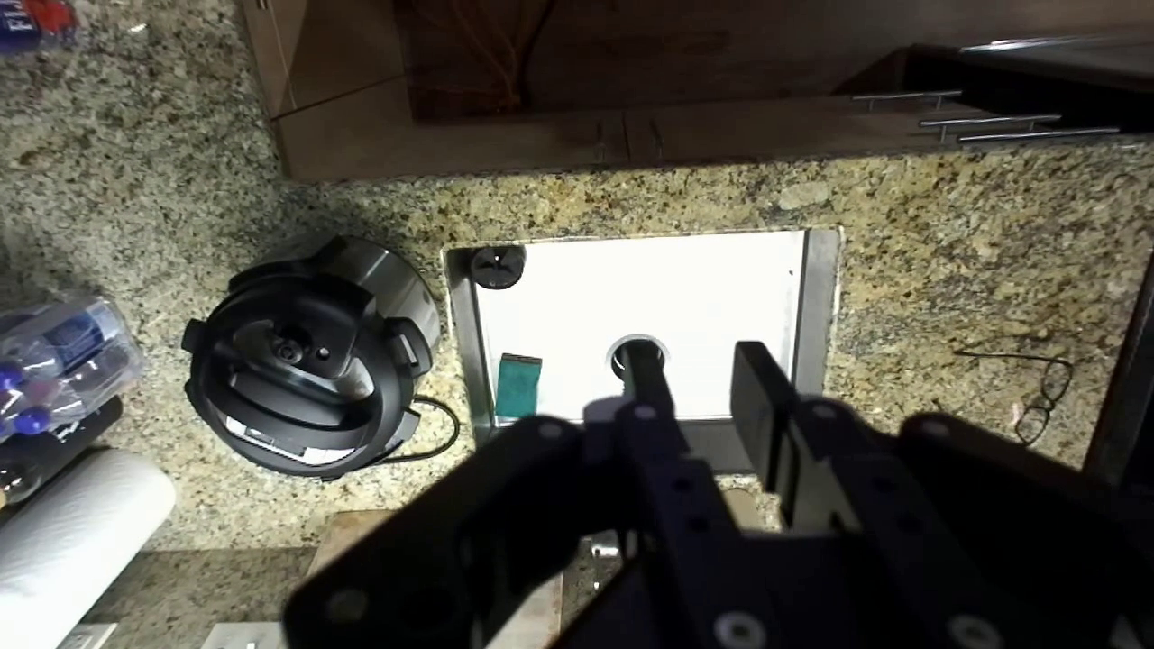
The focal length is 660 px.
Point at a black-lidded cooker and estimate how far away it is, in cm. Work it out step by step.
Location: (311, 365)
Endpoints: (278, 260), (354, 470)
Apparent size = sqrt((354 - 278)^2 + (470 - 260)^2) = 223 px
Actual size: about 24.2 cm
Distance = focal length * actual size / apparent size = 660 * 24.2 / 223 = 71.6 cm
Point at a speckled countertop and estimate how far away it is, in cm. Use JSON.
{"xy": [947, 269], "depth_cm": 86.8}
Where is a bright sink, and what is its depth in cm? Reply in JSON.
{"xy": [649, 289], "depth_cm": 107.0}
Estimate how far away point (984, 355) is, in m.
0.920
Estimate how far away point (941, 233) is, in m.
0.846
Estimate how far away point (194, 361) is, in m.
0.673
